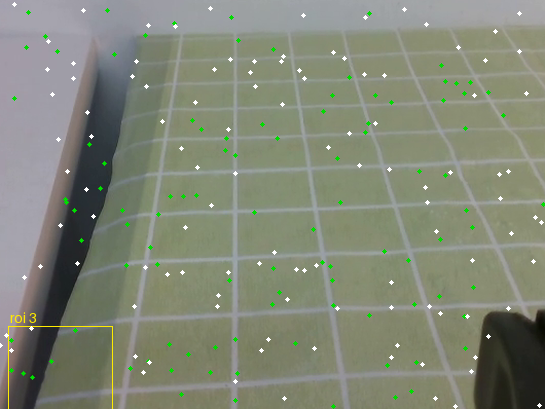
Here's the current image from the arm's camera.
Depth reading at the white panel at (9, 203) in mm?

408

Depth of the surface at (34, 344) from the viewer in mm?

343

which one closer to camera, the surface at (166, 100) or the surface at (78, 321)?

surface at (78, 321)

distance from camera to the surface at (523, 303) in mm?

333

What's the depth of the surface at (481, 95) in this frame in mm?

512

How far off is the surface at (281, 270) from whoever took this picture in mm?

354

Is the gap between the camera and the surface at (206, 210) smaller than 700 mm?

Yes.

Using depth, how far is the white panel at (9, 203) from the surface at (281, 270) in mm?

187

